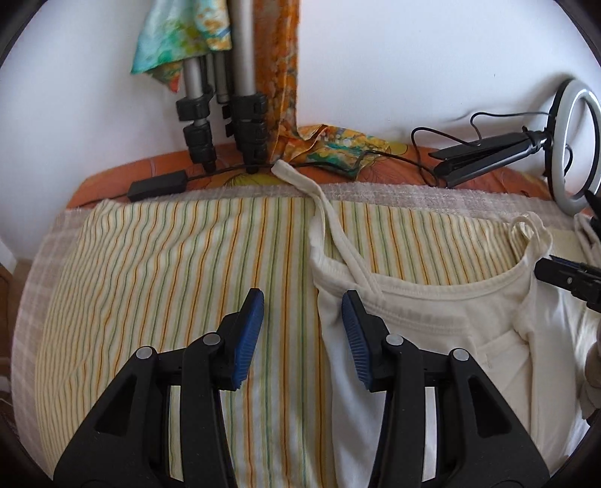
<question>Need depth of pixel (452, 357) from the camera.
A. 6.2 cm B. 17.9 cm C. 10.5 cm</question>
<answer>A.</answer>
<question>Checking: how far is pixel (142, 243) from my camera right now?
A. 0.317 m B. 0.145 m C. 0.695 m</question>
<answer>B.</answer>
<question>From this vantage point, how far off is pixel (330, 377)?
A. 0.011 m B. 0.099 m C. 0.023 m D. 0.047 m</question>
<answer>B.</answer>
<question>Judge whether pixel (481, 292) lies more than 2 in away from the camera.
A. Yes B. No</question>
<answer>A.</answer>
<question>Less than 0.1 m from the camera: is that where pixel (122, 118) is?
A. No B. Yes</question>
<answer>A.</answer>
